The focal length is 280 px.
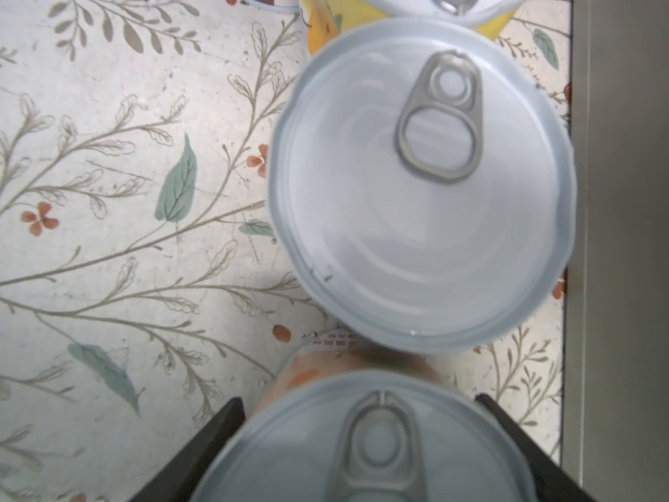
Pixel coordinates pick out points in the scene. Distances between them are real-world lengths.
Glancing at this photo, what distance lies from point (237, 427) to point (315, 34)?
0.438 feet

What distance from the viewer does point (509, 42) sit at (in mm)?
139

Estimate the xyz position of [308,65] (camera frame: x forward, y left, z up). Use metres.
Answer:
(0.065, 0.006, 0.039)

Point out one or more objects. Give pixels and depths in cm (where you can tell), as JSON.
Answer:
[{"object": "floor mat", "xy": [86, 218], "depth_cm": 12.0}, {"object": "orange can", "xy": [373, 456]}]

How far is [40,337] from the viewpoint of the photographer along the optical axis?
0.375 ft

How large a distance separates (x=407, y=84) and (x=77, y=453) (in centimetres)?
16.0

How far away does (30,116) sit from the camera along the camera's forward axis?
0.12 metres

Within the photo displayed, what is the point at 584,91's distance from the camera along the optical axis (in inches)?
5.06

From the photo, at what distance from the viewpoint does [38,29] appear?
0.13m

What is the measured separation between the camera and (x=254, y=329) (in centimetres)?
11.8

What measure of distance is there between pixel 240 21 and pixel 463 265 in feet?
0.47

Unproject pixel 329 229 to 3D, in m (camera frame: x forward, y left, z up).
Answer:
(0.063, 0.001, 0.004)

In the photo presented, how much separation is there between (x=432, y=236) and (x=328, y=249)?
0.079 feet

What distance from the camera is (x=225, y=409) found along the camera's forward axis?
0.09 metres

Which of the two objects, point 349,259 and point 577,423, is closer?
point 349,259

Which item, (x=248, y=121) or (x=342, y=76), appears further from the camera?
(x=248, y=121)

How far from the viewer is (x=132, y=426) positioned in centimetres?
11.2
